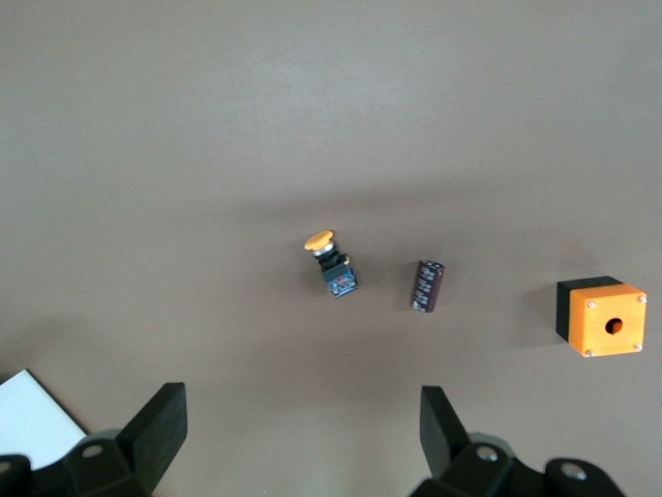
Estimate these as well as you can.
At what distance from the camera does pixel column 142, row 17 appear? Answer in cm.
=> 44.6 cm
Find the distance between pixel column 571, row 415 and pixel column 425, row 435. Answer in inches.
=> 22.7 in
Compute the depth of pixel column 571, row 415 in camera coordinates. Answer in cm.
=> 58.2 cm
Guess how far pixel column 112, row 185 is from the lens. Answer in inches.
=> 19.6 in
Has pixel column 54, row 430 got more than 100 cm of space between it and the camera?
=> No
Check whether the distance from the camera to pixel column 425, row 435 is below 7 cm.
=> No
